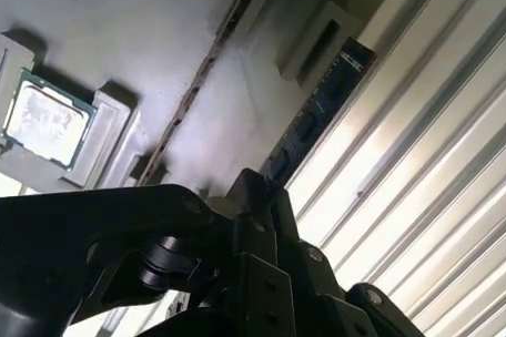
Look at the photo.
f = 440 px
(1) Say which is more distant from the camera: the square silver-topped processor chip at pixel (48, 119) or the ram at pixel (327, 98).
Solution: the square silver-topped processor chip
(2) Please tell me how long the ram at pixel (327, 98) is. Roughly is fine. Say it as you would aloud.
Solution: five centimetres
(3) What width must the gripper clear to close on the ram at pixel (327, 98)? Roughly is fine. Say it as you would aloud.
Solution: one centimetre
